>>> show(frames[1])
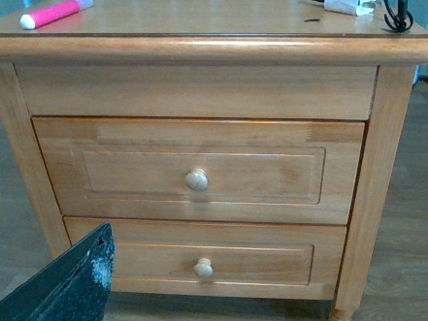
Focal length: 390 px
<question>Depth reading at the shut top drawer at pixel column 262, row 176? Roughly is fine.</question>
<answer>Approximately 45 cm.</answer>
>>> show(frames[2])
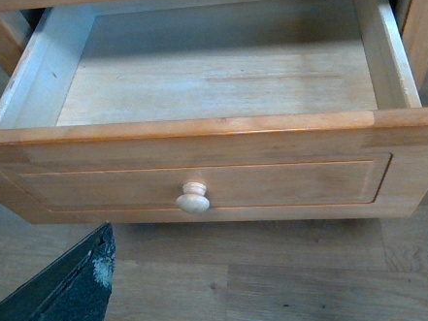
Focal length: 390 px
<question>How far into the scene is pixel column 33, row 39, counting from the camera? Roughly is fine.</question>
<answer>Approximately 39 cm.</answer>
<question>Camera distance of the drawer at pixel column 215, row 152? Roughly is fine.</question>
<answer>Approximately 26 cm.</answer>
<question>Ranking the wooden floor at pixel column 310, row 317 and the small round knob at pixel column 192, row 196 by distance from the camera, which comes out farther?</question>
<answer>The wooden floor.</answer>
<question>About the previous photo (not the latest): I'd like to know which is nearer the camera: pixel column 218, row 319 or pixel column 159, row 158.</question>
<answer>Pixel column 159, row 158.</answer>
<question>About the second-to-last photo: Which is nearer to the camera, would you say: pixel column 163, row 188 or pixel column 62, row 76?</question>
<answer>Pixel column 62, row 76.</answer>
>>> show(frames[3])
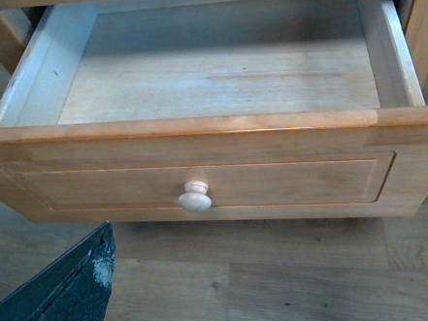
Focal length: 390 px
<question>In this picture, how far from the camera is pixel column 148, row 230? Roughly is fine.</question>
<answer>Approximately 67 cm.</answer>
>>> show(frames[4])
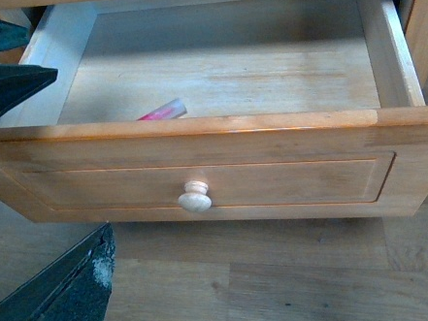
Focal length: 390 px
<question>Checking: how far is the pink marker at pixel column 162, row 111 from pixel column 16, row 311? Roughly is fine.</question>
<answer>Approximately 33 cm.</answer>
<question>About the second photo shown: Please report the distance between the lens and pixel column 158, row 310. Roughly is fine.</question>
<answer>Approximately 60 cm.</answer>
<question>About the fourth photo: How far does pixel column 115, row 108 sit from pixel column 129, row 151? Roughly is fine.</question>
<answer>Approximately 16 cm.</answer>
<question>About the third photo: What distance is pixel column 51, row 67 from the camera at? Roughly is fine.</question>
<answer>Approximately 41 cm.</answer>
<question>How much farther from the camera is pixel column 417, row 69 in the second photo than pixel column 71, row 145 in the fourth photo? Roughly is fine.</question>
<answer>11 cm.</answer>
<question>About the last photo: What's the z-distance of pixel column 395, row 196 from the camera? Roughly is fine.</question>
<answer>Approximately 30 cm.</answer>
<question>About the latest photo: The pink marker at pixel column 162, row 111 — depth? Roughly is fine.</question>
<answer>Approximately 39 cm.</answer>
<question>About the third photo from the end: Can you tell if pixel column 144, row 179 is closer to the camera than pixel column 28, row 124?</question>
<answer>Yes.</answer>
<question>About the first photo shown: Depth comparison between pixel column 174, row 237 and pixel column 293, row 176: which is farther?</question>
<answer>Pixel column 174, row 237.</answer>
